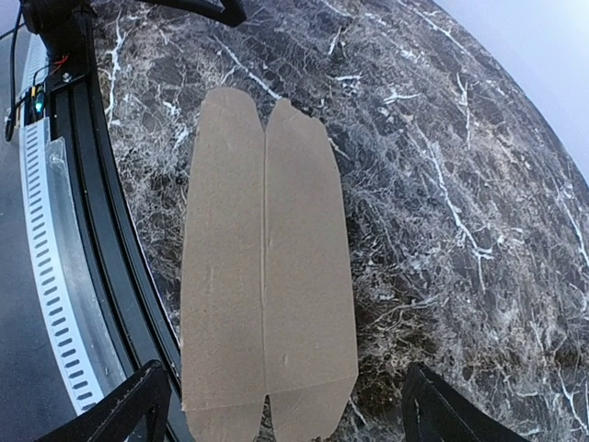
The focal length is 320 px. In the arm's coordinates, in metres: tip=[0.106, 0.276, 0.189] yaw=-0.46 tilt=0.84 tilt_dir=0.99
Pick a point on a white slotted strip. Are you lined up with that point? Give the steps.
White slotted strip: at (54, 259)
Going straight down, the gripper lands at: (261, 358)
Error right in the picture ≈ -0.219 m
Error up in the picture ≈ 0.079 m
Picture right, in the arm's axes = (cos(yaw), sin(yaw)) = (cos(-0.46), sin(-0.46)) = (0.896, -0.444)
Picture up, in the arm's axes = (-sin(yaw), cos(yaw)) = (0.444, 0.896)
Move = error right × picture right + error up × picture up = -0.219 × (0.896, -0.444) + 0.079 × (0.444, 0.896) = (-0.161, 0.168) m
Goal = tip + move = (0.106, 0.276) + (-0.161, 0.168) = (-0.055, 0.444) m
Distance to move = √((-0.161)² + 0.168²) = 0.233 m
Lined up (within 0.02 m)? 0.233 ≥ 0.02, so no
